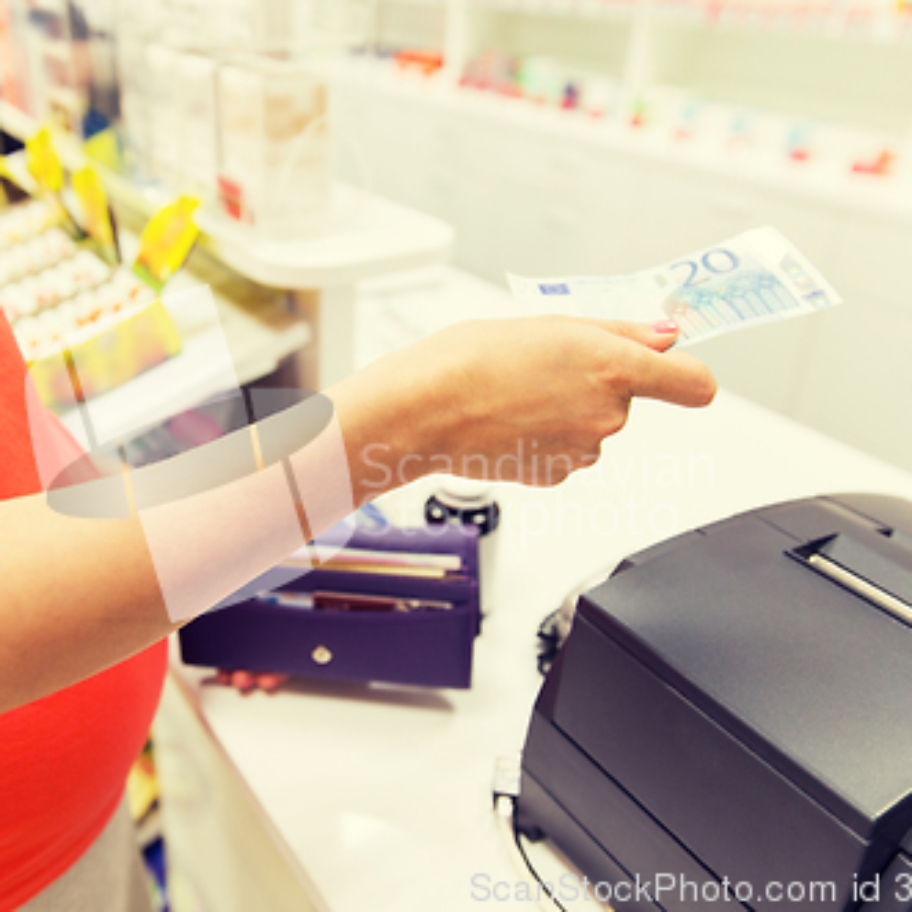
In this picture, how far from the camera is the 20 euro banknote at (698, 287), in cm? Answer in JSON. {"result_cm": 42.4}
In this picture, how far from the camera is the spot at (739, 764), in cm? Answer in JSON. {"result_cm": 32.5}
In this picture, how far from the camera is the spot at (95, 398), in cm? Answer in JSON. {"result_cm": 61.4}
In this picture, how far from the camera is the spot at (814, 695), in cm? Answer in JSON. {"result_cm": 32.7}
In this picture, how far from the camera is the spot at (695, 783), in cm? Answer in JSON. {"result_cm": 33.9}
need distance the 20 euro banknote at (698, 287) to the spot at (95, 398)
In cm, please. Answer in JSON. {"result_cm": 36.0}
